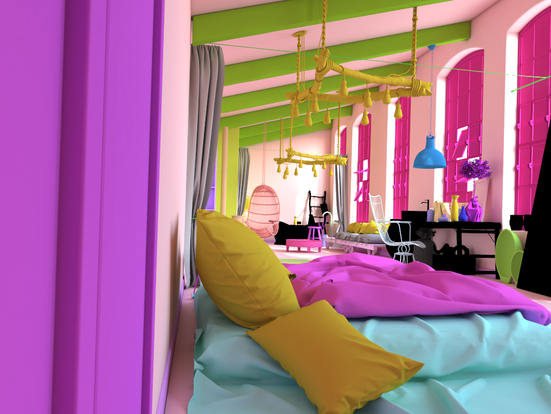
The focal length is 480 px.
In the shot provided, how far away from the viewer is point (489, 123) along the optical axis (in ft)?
24.2

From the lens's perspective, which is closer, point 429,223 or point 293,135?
point 429,223

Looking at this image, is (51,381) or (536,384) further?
(536,384)

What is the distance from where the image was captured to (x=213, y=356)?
2203mm

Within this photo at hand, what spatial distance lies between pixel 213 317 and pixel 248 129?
36.6 ft

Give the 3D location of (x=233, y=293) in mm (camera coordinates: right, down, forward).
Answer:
(-205, 425, 2370)

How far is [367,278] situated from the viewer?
322 centimetres

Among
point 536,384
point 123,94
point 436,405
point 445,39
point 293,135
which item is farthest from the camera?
point 293,135

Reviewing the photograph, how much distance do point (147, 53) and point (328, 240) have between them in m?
12.0

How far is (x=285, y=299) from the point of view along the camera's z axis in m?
2.43

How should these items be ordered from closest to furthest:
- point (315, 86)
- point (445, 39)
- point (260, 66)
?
1. point (315, 86)
2. point (260, 66)
3. point (445, 39)

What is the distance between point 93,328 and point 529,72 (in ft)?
25.1

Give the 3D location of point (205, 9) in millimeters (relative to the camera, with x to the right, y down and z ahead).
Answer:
(-742, -2094, 5155)

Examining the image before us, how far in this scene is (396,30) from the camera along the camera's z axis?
7603 mm

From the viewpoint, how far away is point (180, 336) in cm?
311

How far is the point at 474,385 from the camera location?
7.37ft

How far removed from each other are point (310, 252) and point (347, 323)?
30.0 ft

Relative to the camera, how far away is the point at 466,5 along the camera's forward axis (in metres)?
7.15

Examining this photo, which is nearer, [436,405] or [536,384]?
[436,405]

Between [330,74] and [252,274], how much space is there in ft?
25.5

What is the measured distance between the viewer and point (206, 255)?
2.32 m

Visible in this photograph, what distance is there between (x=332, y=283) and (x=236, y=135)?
32.9 ft

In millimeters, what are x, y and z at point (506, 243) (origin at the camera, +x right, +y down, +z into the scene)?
(3197, 503, 6684)
